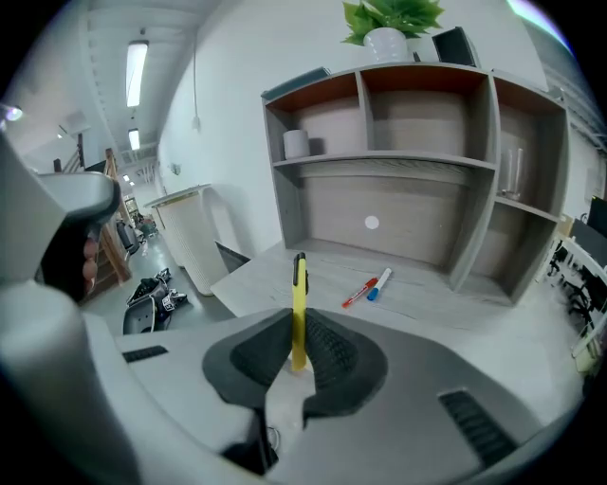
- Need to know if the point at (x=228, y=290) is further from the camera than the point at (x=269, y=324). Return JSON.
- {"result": true}
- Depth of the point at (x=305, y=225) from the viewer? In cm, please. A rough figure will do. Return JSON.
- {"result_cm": 67}
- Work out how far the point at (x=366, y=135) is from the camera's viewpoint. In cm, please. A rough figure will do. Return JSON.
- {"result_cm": 27}
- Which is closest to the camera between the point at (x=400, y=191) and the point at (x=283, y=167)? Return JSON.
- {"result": "point at (x=400, y=191)"}
